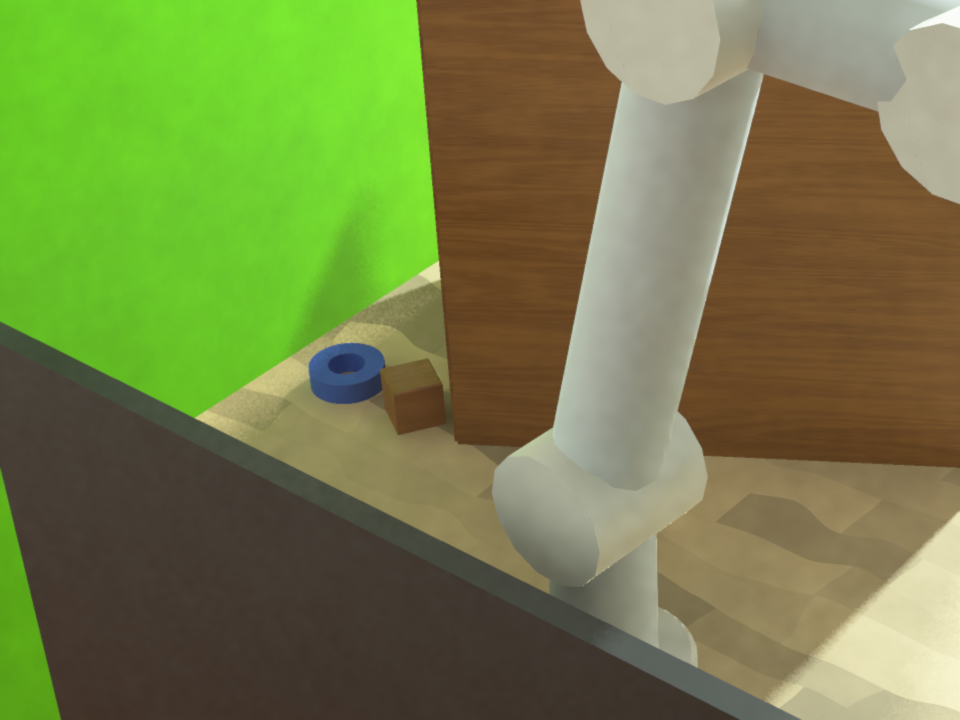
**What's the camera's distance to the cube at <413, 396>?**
~167 cm

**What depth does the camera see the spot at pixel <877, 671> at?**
~141 cm

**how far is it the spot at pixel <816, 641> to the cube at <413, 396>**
~40 cm

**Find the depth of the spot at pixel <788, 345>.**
~156 cm

